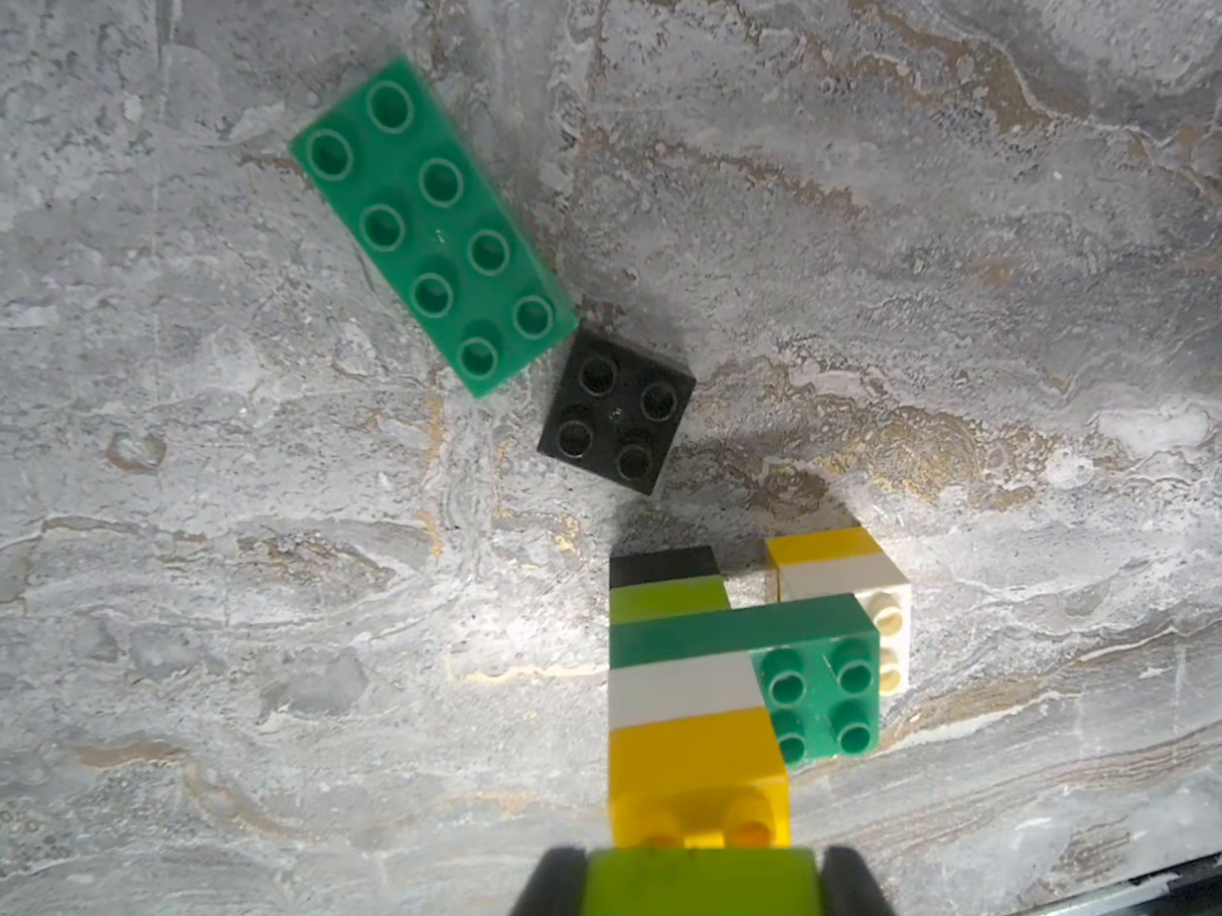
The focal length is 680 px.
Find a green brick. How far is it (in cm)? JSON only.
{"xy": [389, 164], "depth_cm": 14.9}
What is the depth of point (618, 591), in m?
0.186
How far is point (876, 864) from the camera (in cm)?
26.0
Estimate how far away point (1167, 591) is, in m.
0.234
